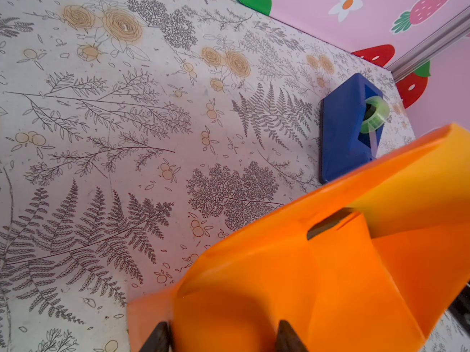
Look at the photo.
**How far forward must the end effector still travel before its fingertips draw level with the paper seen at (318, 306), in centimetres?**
Around 1.9 centimetres forward.

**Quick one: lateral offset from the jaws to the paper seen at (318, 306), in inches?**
Close to 1.8 inches to the right.

